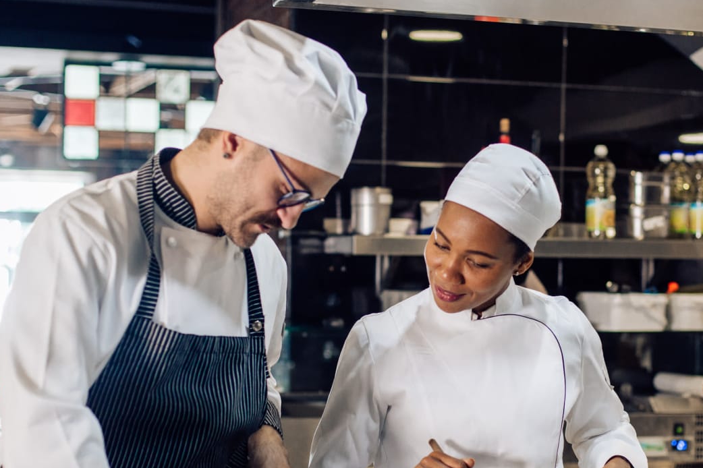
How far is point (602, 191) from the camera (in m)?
3.660
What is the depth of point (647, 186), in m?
3.877
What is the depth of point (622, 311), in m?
3.623
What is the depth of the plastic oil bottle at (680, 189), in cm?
389.6
